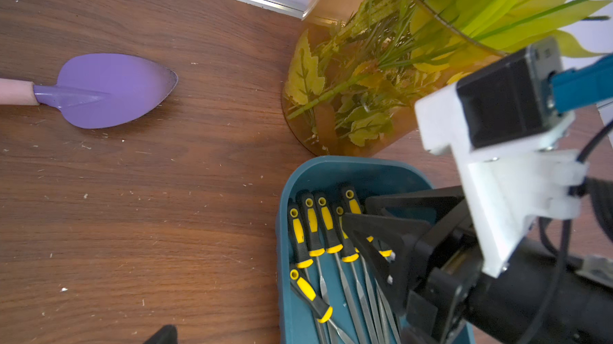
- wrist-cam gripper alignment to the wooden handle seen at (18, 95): Left by 22.2 cm, up by 7.5 cm
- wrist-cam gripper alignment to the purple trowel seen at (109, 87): Left by 17.0 cm, up by 7.8 cm
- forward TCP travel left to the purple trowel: 18.0 cm
